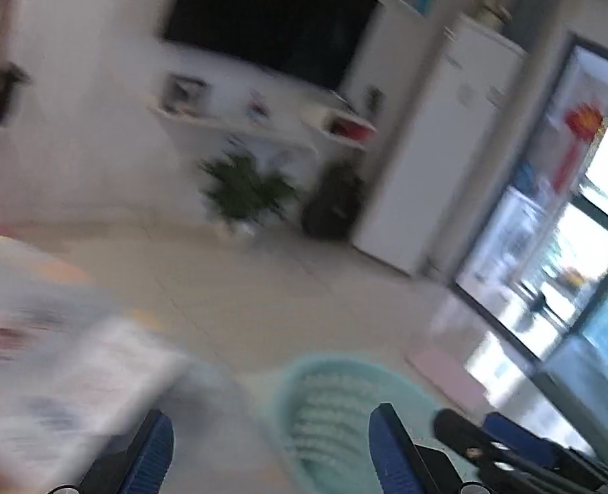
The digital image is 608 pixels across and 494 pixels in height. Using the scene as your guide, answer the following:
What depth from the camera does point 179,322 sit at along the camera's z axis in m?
1.416

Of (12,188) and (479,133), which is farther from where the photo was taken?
(479,133)

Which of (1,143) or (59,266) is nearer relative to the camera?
(59,266)

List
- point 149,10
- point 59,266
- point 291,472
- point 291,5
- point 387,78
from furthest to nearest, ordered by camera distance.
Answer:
point 387,78
point 291,5
point 149,10
point 59,266
point 291,472

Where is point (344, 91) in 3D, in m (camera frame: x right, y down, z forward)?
(0.238, -0.884, 2.210)

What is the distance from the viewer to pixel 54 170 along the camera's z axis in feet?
4.986

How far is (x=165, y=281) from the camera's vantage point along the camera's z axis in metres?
1.603

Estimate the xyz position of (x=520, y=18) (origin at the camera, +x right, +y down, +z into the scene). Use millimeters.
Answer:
(1468, -1606, 2200)

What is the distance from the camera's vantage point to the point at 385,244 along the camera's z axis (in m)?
2.597

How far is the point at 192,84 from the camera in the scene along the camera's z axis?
1.703m

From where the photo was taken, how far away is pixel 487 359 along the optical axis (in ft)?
4.149

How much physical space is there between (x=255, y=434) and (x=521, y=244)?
12.562 ft

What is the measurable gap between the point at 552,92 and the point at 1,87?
9.901ft

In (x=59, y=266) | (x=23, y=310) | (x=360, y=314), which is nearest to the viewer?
(x=23, y=310)

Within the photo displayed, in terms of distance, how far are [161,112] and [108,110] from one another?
230 mm

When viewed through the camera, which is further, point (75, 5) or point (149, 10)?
point (149, 10)

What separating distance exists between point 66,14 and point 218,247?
1.321 m

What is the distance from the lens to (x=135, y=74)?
152.2 cm

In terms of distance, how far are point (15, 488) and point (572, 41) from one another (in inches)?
127.14

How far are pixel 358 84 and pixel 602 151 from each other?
259.1 cm

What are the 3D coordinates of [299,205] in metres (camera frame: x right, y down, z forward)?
(-0.023, -0.255, 2.514)

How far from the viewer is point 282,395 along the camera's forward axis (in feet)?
1.289

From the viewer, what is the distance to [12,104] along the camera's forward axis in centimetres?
110.4
